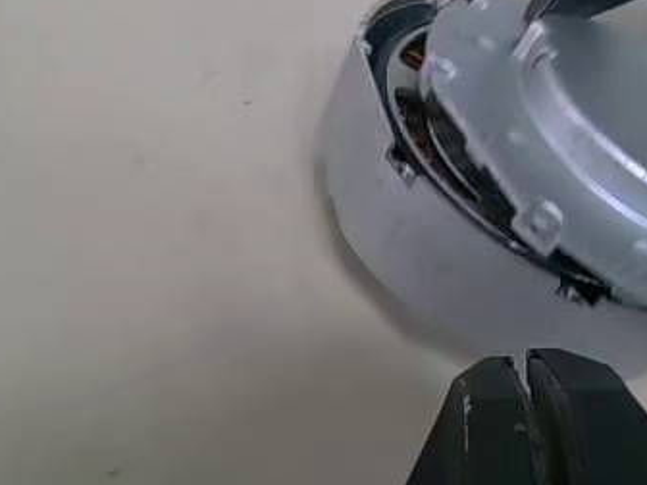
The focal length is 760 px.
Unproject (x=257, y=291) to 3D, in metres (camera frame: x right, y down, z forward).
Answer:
(-0.012, 0.009, 0.147)

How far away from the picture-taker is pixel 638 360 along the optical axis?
129 millimetres

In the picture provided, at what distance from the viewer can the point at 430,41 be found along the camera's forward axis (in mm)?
136

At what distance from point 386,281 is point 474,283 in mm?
18

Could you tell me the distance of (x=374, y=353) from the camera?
0.476ft

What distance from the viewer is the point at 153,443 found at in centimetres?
12.5

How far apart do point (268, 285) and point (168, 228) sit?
2.2 centimetres

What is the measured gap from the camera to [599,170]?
0.127 meters

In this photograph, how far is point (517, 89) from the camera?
136mm

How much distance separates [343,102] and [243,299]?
41 mm

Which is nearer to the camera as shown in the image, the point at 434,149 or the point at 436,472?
the point at 436,472

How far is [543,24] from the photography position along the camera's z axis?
14.7cm

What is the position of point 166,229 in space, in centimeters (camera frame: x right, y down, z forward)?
(-2.9, -0.2, 14.9)

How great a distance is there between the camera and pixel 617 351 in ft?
0.418

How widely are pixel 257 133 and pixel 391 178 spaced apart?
0.149ft

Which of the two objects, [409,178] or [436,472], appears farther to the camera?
[409,178]
